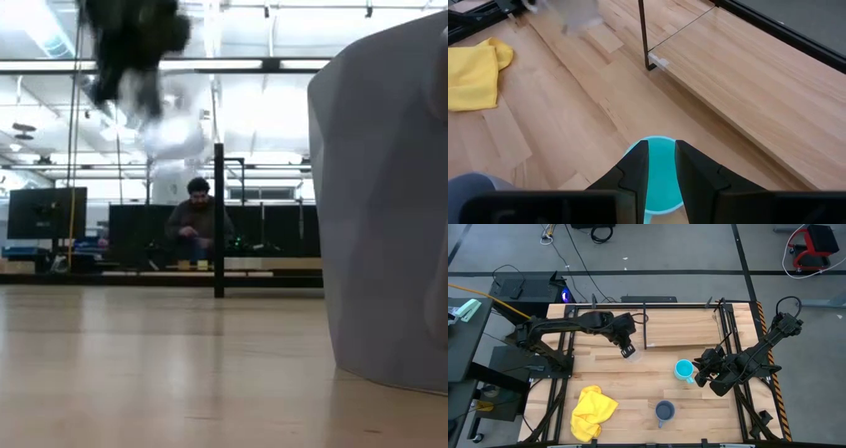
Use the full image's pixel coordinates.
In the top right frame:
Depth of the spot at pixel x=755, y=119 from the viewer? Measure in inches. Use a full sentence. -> The distance between the lens and the spot at pixel x=755, y=119 is 11.7 in.
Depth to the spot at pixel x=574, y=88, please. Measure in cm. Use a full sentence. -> In this image, the depth of the spot at pixel x=574, y=88 is roughly 40.9 cm.
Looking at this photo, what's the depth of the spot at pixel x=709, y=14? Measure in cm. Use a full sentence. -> The distance from the camera to the spot at pixel x=709, y=14 is 42.1 cm.
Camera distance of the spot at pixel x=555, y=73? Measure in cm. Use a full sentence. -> The camera sees the spot at pixel x=555, y=73 at a depth of 43.2 cm.
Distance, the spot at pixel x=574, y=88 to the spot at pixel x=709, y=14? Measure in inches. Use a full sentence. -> The straight-line distance between the spot at pixel x=574, y=88 and the spot at pixel x=709, y=14 is 12.6 in.
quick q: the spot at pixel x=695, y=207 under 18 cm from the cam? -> Yes.
